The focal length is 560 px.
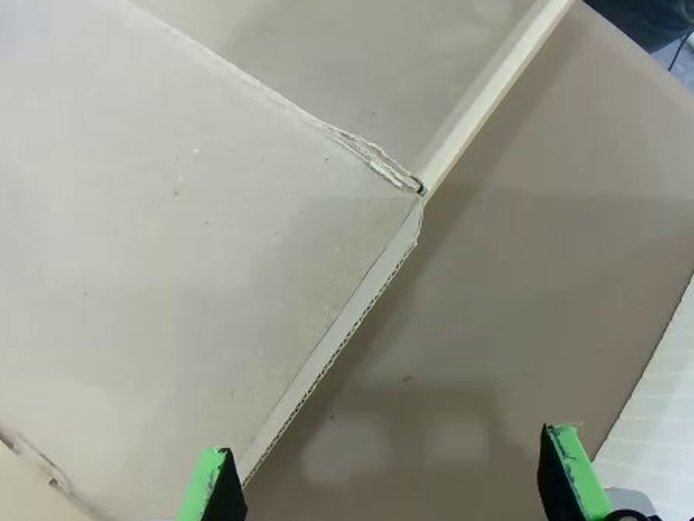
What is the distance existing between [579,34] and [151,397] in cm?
30.6

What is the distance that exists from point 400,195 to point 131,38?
0.095 m

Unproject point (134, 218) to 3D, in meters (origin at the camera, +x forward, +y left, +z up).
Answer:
(0.171, 0.068, 0.014)

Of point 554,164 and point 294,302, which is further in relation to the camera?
point 554,164

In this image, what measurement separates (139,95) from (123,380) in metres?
0.101

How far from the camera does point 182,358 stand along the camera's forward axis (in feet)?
0.598

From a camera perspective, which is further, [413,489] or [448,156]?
[413,489]

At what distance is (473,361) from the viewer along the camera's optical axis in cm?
26.4

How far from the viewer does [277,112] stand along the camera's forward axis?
0.150m

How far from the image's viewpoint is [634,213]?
0.286 m

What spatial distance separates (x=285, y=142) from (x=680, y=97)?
28.5 centimetres

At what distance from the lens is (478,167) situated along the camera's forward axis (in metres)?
0.283

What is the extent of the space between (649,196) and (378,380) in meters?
0.187

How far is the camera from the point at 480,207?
10.97 inches

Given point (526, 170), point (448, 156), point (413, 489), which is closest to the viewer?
point (448, 156)

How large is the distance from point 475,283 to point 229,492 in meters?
0.177

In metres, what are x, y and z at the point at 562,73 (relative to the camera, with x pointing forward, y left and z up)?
(0.300, -0.123, 0.111)

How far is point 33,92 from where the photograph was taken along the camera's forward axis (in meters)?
0.169

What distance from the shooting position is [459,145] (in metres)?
0.151

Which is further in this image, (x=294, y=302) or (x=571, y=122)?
(x=571, y=122)

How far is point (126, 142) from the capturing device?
0.164 meters

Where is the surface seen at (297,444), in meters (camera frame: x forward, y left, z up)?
(0.250, 0.024, -0.084)

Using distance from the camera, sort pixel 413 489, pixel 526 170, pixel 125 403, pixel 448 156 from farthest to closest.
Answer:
1. pixel 526 170
2. pixel 413 489
3. pixel 125 403
4. pixel 448 156
